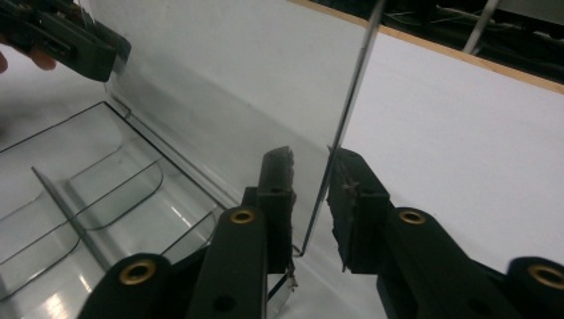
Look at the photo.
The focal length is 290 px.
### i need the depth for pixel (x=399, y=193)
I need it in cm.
The depth of pixel (x=399, y=193) is 20.9 cm.

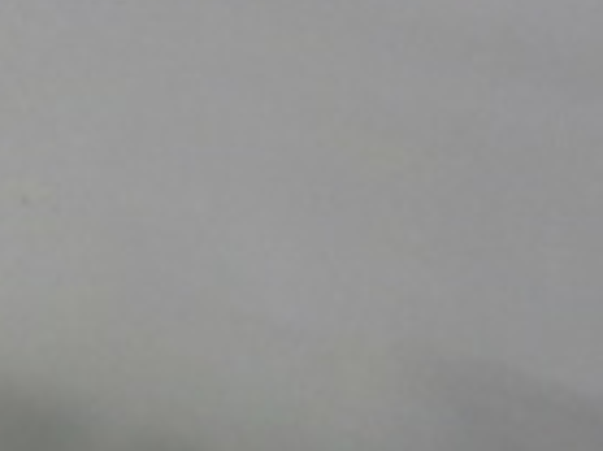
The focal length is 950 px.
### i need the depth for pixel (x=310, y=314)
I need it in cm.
The depth of pixel (x=310, y=314) is 15.8 cm.

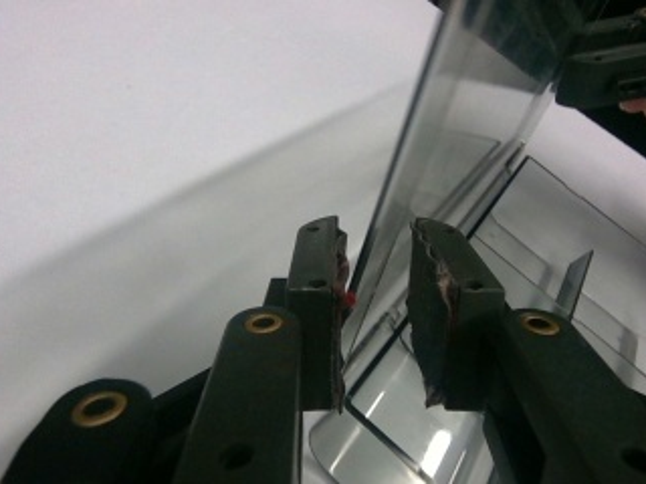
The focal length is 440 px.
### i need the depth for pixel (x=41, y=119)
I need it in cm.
The depth of pixel (x=41, y=119) is 19.3 cm.

